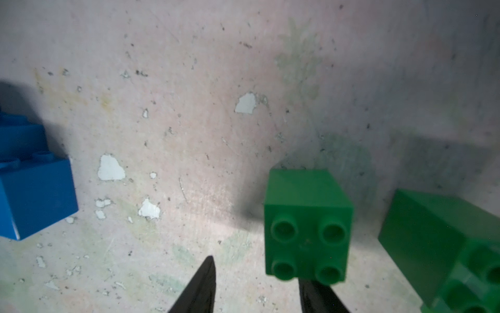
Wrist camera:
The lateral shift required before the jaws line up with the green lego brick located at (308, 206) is 0.019 meters right.
